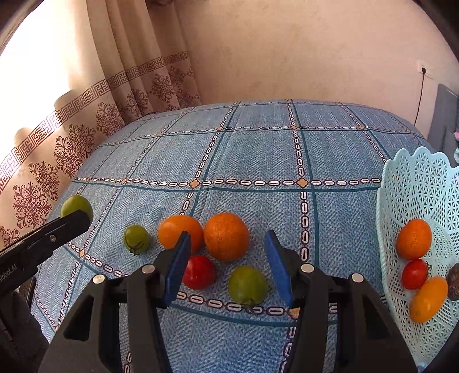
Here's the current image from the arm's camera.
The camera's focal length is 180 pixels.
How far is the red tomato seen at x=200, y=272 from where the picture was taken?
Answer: approx. 12.2cm
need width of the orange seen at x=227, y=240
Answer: approx. 3.6cm
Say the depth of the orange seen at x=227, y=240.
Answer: approx. 12.7cm
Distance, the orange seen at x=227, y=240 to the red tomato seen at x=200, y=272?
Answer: approx. 3.3cm
